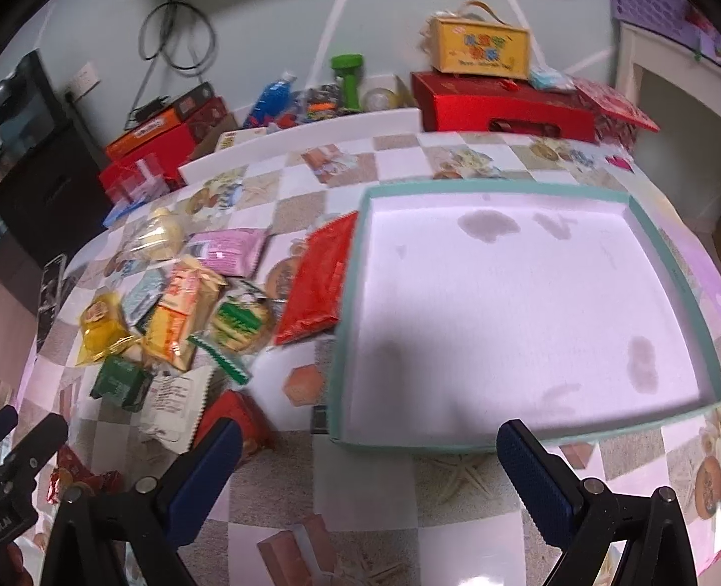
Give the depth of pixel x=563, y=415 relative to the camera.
149 millimeters
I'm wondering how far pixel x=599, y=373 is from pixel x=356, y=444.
169 millimeters
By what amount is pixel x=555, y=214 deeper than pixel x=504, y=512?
130 millimeters
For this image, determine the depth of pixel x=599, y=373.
157 millimeters
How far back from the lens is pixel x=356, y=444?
153 millimeters
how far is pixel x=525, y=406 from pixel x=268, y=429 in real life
165 millimeters
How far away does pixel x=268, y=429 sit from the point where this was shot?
178 millimeters
